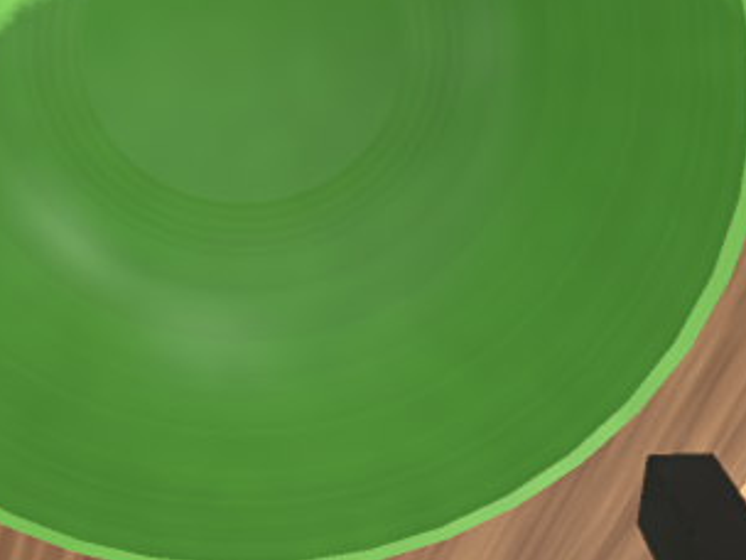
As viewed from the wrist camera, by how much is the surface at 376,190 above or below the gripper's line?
0.4 centimetres up

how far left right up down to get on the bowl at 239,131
0.1 centimetres left / 1.7 centimetres up

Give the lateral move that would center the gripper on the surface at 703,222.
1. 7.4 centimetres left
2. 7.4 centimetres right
2

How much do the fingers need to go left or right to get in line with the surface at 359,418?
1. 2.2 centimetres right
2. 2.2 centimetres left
1

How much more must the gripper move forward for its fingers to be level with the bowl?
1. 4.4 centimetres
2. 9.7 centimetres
2

